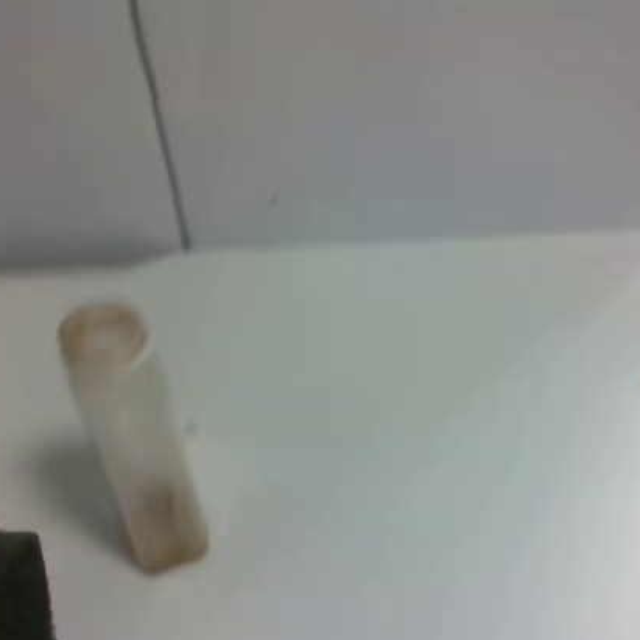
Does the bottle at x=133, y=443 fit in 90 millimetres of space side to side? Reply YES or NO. YES
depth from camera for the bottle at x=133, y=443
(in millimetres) The distance from the camera to the bottle at x=133, y=443 is 439 millimetres.
